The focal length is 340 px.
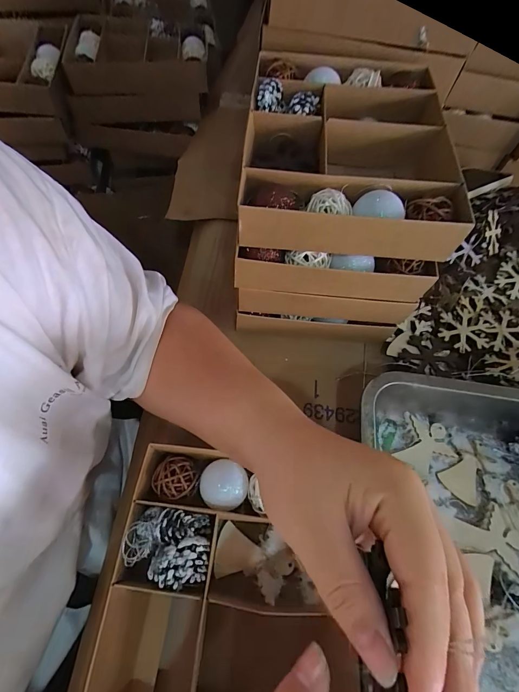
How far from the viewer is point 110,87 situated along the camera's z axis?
522 millimetres

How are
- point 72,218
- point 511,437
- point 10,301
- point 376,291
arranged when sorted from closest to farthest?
point 10,301
point 72,218
point 376,291
point 511,437

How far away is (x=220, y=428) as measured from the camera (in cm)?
20.9

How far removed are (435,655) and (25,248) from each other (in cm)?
24.0

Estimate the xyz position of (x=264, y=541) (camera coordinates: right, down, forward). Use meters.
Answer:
(0.004, 0.152, 0.263)

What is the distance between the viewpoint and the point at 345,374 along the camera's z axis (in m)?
0.353

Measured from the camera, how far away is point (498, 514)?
286 mm

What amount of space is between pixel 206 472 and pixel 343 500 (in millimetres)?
157

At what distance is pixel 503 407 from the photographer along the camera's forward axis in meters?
0.311

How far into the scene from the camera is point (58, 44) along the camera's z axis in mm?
519

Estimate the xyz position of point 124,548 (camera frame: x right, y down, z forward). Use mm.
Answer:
(-93, 139, 233)

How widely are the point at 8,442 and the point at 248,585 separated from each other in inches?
7.60

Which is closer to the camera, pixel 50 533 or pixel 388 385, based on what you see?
pixel 50 533

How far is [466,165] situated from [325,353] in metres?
0.382

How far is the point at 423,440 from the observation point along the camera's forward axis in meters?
0.316

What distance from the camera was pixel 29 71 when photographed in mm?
495

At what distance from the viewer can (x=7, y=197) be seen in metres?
0.161

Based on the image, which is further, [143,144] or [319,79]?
[143,144]

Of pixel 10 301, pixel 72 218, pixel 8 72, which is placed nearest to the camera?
pixel 10 301

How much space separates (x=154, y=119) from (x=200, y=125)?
0.075m

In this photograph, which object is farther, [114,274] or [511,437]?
[511,437]

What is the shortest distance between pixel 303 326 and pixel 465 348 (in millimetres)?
181

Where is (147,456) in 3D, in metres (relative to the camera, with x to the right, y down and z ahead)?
(-0.087, 0.086, 0.264)
